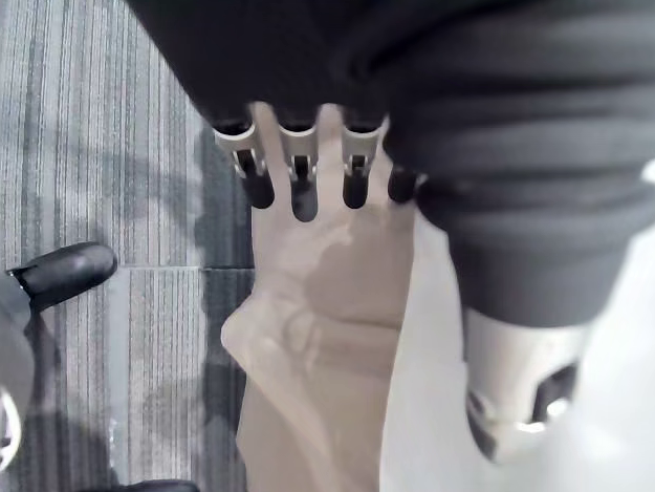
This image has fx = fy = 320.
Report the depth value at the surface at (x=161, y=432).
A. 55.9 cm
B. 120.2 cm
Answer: A. 55.9 cm
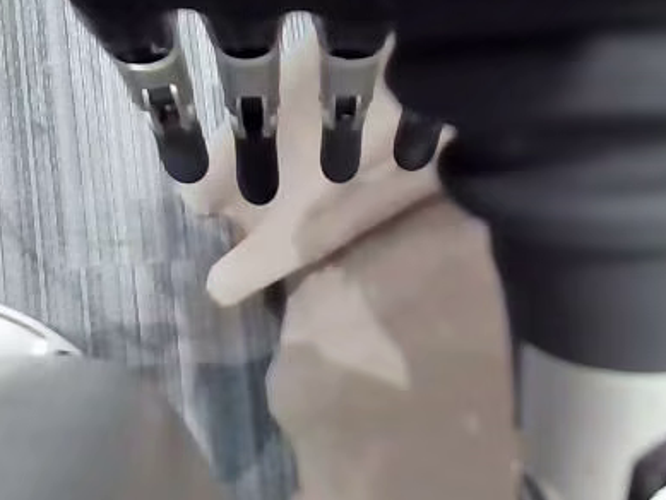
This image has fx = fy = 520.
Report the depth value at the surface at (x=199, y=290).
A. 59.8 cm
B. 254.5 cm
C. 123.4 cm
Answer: A. 59.8 cm
